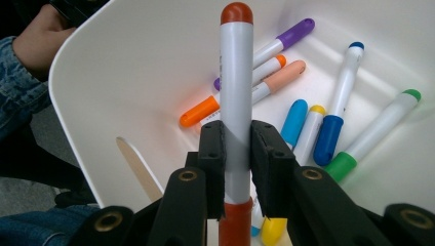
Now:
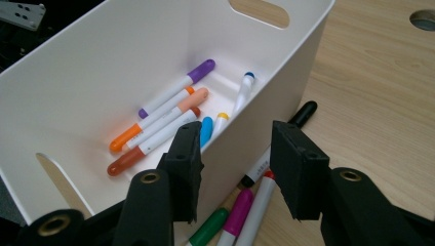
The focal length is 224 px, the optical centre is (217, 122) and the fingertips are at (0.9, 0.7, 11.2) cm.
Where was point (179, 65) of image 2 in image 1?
[267, 24]
